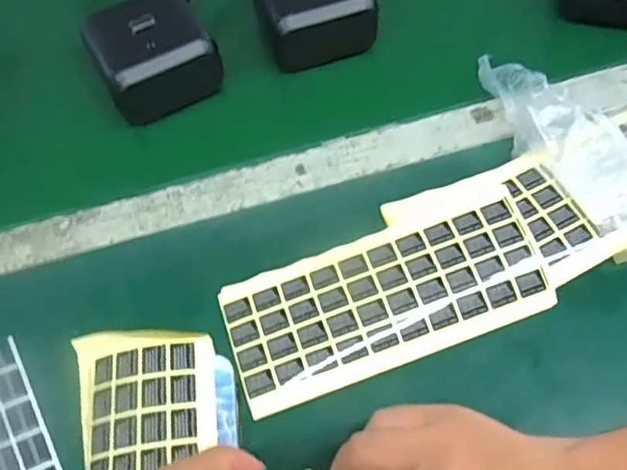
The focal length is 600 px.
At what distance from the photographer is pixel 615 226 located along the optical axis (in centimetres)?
38.4

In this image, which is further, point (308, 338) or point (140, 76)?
point (140, 76)

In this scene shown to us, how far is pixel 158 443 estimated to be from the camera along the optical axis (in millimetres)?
335

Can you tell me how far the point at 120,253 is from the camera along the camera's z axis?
420 millimetres

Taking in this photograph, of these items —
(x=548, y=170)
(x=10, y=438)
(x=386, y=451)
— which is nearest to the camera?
(x=386, y=451)

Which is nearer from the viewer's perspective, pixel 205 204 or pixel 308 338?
pixel 308 338

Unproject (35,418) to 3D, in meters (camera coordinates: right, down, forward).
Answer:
(-0.168, 0.111, 0.360)

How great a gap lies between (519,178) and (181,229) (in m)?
0.239

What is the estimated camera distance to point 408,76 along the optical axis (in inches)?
24.96

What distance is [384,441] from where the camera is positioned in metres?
0.293

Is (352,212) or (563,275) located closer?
(563,275)

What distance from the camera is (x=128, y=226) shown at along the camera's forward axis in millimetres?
430

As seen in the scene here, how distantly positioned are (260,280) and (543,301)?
0.182m

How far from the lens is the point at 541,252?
0.381 meters

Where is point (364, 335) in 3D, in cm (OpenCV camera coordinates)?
(3.2, 6.3, 36.9)

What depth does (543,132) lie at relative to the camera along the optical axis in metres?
0.403

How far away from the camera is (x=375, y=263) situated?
387 millimetres

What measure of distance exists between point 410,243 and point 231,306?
0.124 m

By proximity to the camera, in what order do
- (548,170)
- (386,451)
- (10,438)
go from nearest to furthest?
(386,451) → (10,438) → (548,170)

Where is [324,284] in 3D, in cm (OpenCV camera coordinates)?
(0.7, 3.2, 38.6)

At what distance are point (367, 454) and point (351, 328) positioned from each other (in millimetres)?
96

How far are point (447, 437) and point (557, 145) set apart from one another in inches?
8.53
